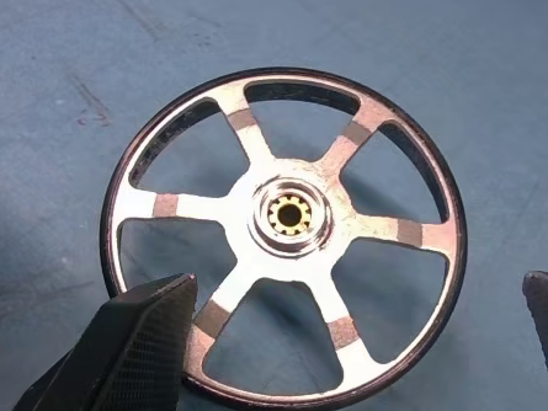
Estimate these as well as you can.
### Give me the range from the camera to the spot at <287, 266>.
The spot at <287, 266> sits about 9.8cm away.

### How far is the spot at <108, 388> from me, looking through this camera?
Roughly 6.2cm.

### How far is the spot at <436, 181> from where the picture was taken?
That's 10.5cm.

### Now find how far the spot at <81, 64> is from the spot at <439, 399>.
It's about 15.8cm.

